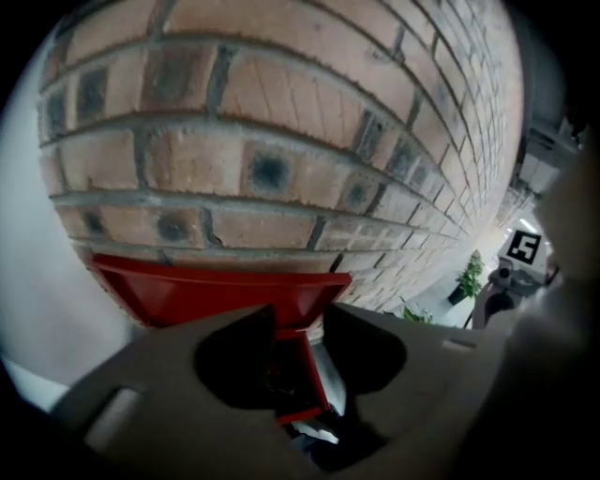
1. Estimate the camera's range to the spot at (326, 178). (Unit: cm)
Depth: 13.1cm.
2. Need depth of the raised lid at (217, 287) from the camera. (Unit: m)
0.148m.
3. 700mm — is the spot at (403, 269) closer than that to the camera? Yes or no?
yes
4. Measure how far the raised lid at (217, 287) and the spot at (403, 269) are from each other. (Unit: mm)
That's roughly 511mm.
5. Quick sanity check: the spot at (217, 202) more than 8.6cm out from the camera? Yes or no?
yes
